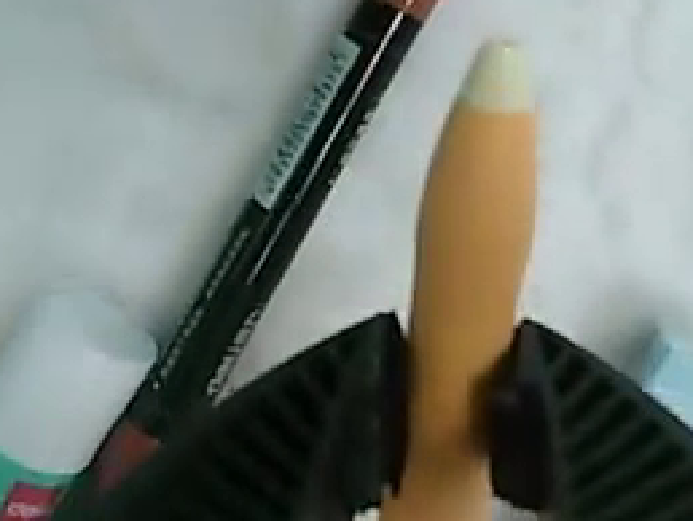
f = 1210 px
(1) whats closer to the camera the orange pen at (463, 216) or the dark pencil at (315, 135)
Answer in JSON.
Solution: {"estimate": "orange pen"}
